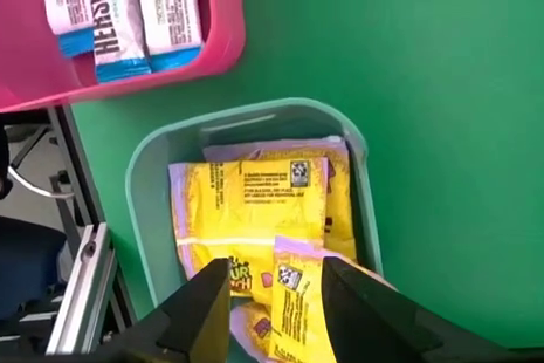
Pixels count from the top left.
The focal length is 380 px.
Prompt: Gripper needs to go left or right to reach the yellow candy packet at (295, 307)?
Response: right

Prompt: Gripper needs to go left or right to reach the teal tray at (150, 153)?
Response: left

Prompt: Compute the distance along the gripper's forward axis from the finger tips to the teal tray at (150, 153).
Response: about 0.071 m

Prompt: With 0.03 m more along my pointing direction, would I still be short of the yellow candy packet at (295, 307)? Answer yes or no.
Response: yes

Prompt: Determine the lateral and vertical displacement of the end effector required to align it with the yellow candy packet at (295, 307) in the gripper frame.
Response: right: 0.013 m and down: 0.049 m

